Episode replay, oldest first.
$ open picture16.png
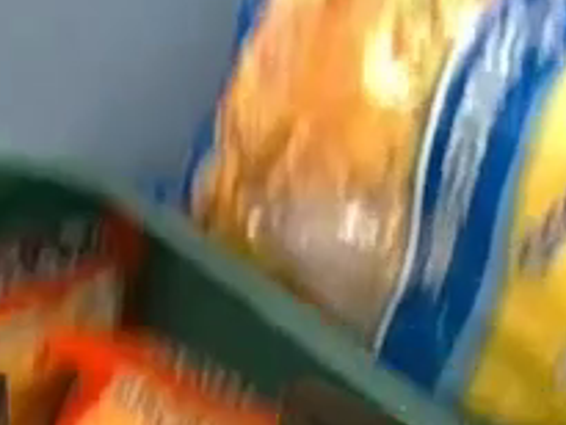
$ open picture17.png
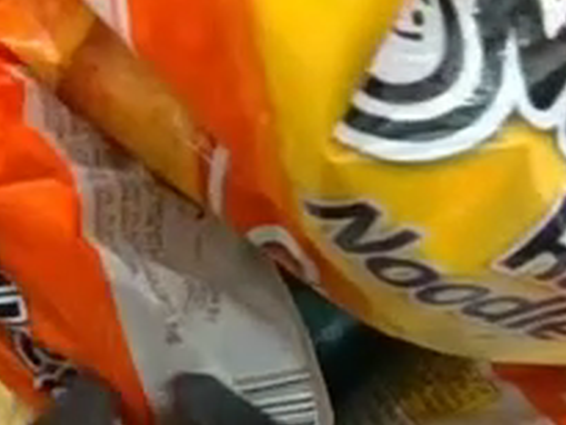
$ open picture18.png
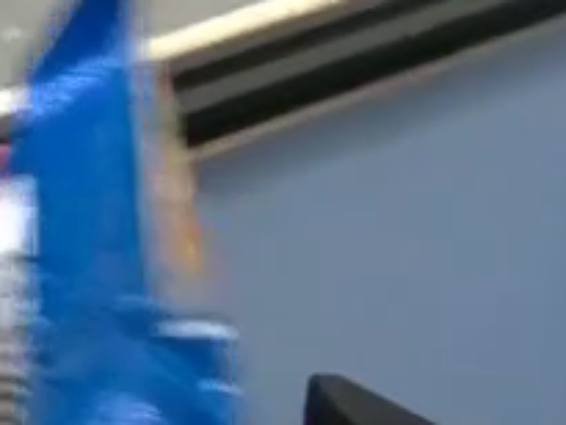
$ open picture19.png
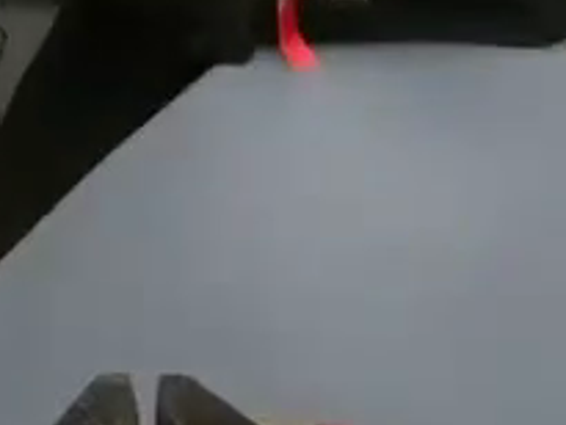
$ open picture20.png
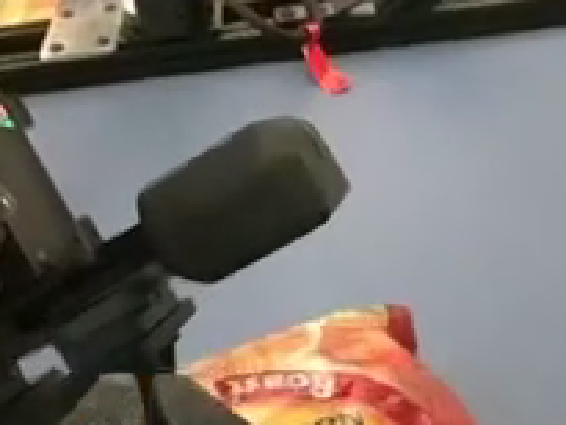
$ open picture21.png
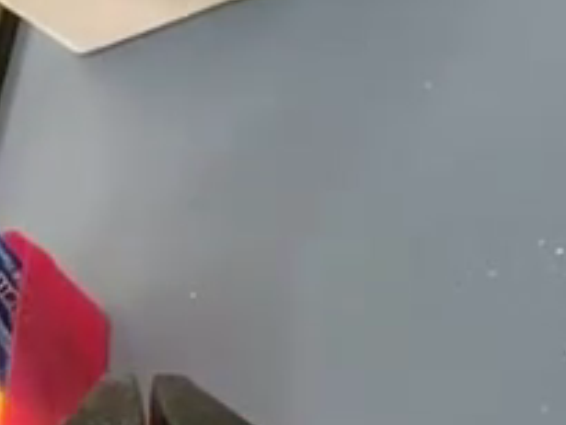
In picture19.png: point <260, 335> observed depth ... 28.2 cm
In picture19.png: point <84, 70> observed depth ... 16.6 cm
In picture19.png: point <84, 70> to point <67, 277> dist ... 14.8 cm
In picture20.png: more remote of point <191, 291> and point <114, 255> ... point <191, 291>
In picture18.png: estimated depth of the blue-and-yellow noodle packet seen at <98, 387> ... 9.5 cm
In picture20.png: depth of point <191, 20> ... 56.5 cm
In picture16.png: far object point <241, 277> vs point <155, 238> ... point <155, 238>
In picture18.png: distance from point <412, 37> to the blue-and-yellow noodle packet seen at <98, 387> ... 20.0 cm
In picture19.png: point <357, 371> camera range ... 27.1 cm
